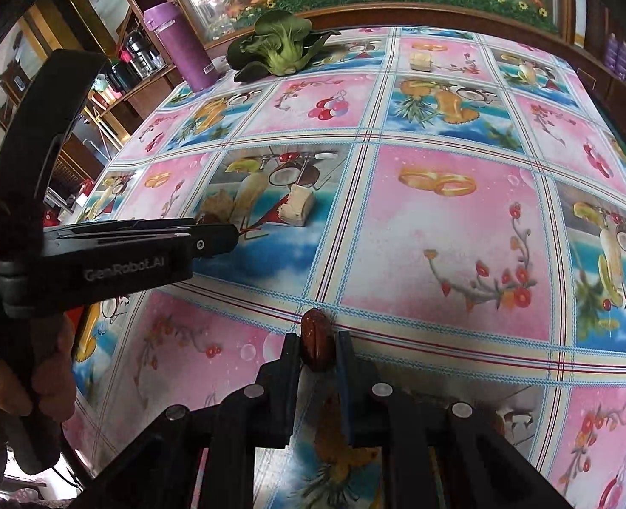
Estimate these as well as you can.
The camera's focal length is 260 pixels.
I'd like the distance from the camera to point (176, 216). Report lengths in inches.
Answer: 8.5 inches.
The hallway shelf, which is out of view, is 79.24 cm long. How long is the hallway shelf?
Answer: The hallway shelf is 79.24 cm long.
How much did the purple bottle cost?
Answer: Can't tell from the photo
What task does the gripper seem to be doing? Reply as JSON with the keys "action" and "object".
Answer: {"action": "gripping", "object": "small reddish-brown oval item"}
For this image, determine the depth of point (210, 83). Report lengths in inches.
Answer: 15.8 inches.
How far does the camera sit from the red-brown date seen at (316, 344) in inches?
Answer: 4.5 inches.
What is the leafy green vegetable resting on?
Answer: The patterned tablecloth
Find the depth of point (533, 297). Report lengths in inches.
Answer: 4.1 inches.
